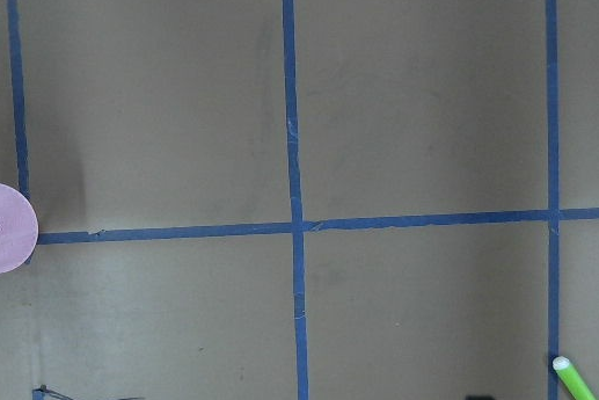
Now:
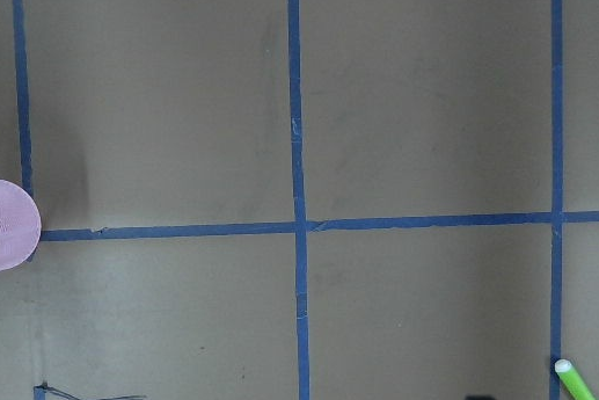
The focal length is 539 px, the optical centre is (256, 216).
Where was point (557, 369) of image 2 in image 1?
[556, 366]
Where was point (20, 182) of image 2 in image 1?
[17, 185]
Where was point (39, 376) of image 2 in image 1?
[38, 379]
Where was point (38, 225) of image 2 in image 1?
[35, 228]
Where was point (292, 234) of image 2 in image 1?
[289, 235]
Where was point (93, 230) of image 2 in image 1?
[90, 232]
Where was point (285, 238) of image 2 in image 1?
[282, 238]
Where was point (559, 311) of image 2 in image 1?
[556, 308]
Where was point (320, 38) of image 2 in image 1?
[315, 39]
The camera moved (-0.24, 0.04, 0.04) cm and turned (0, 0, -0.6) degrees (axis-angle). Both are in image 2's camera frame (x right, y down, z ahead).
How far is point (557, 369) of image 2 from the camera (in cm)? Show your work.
Match in image 1: (556, 366)
Lens distortion: small
Corrected for the turn = (556, 366) rotated by (0, 0, 0.6) degrees = (554, 369)
Shift in x = 554 - 557 = -3 px, too small to triangulate
Depth by eye ≈ 49.8 cm
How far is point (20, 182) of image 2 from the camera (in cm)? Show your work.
Match in image 1: (17, 185)
Lens distortion: small
Corrected for the turn = (17, 185) rotated by (0, 0, 0.6) degrees = (17, 182)
Shift in x = 17 - 20 = -3 px, too small to triangulate
Depth by eye ≈ 48.7 cm
